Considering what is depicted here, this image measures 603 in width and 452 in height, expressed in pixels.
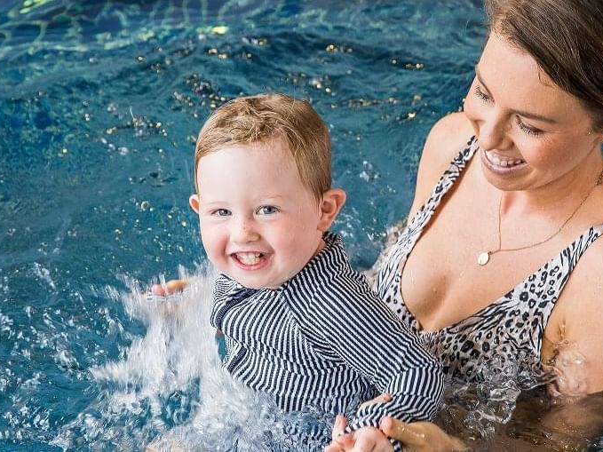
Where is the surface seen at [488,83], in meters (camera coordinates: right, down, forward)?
(0.44, -0.33, 2.29)

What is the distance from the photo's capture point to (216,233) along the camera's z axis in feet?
7.26

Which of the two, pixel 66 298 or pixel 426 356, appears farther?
pixel 66 298

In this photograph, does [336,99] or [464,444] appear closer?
[464,444]

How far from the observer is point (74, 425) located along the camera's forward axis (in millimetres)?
2889

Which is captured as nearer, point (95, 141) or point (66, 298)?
point (66, 298)

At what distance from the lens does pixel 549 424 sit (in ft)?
8.64

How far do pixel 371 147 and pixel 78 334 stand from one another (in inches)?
64.0

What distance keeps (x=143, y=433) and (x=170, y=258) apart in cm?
98

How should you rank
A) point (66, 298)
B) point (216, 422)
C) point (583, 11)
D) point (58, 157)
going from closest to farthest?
point (583, 11)
point (216, 422)
point (66, 298)
point (58, 157)

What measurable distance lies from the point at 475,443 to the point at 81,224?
187 centimetres

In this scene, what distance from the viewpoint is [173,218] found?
3858 millimetres

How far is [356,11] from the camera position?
540 cm

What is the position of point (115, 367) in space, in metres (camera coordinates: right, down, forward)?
(-0.59, 0.45, 3.10)

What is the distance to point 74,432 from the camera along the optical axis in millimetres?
2865

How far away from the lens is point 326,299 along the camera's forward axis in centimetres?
228

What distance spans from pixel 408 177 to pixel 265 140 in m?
2.02

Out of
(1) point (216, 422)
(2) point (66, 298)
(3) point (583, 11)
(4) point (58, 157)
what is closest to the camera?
(3) point (583, 11)

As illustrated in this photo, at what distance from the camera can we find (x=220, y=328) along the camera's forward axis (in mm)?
2548

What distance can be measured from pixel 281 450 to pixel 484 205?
915 millimetres

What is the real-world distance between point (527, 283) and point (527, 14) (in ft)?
2.41

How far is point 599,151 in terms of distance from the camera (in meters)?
2.55

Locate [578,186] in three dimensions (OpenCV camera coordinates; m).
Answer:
(0.73, -0.10, 2.58)
